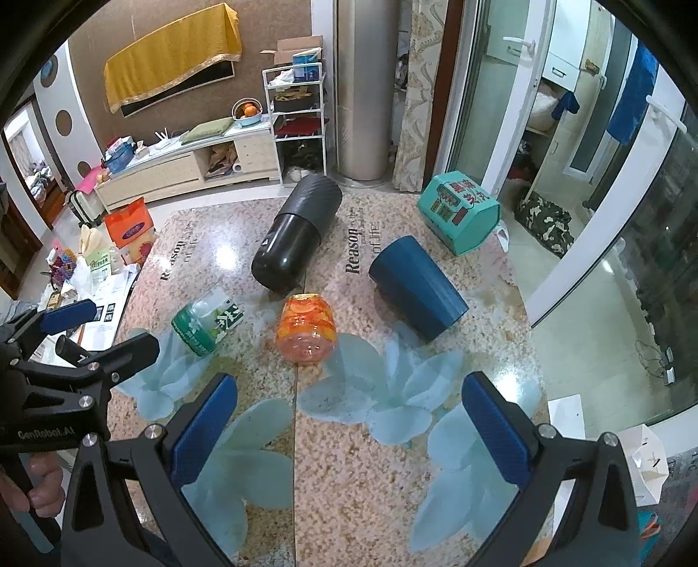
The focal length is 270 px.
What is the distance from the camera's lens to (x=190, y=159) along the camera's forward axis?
144.5cm

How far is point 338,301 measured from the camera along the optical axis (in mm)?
352

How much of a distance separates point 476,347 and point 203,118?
2.223 meters

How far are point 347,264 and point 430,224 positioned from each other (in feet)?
0.480

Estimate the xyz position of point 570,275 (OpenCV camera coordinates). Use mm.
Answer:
(604, -58, 552)

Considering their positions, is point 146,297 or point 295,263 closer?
point 295,263

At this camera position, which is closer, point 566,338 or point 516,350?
point 516,350

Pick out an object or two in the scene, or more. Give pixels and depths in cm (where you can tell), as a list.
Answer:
- orange clear cup (306, 327)
- dark blue ribbed cup (417, 288): 29.3 cm
- black flask (297, 238): 32.5 cm
- patterned table (358, 502): 22.2 cm
- green-labelled clear cup (207, 323)
- teal printed box (458, 218): 33.2 cm

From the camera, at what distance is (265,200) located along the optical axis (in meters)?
0.467

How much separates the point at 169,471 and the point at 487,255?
459 millimetres

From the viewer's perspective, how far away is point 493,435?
0.078 m

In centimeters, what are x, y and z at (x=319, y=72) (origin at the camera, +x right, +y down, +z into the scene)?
(-17.4, -121.1, 106.3)

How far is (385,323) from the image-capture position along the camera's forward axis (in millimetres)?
335

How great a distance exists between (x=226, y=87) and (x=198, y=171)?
66.2cm

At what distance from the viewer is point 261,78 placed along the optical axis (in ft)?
4.194

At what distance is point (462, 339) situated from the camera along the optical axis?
0.322 meters

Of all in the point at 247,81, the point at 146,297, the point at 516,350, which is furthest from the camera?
the point at 247,81

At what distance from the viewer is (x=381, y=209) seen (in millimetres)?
448
